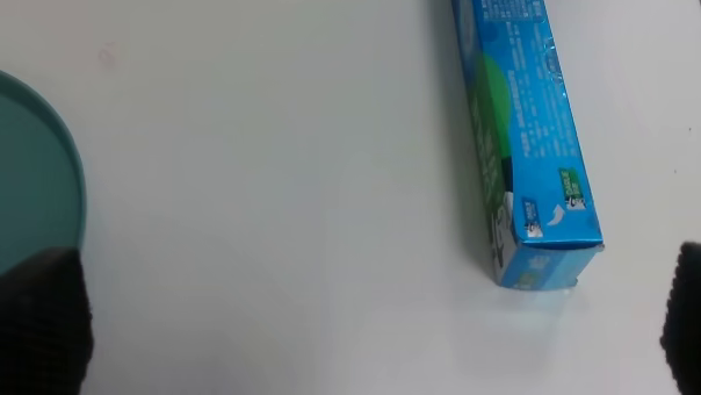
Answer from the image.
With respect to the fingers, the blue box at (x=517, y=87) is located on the right.
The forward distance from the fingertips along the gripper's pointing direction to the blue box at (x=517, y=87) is 0.25 m.
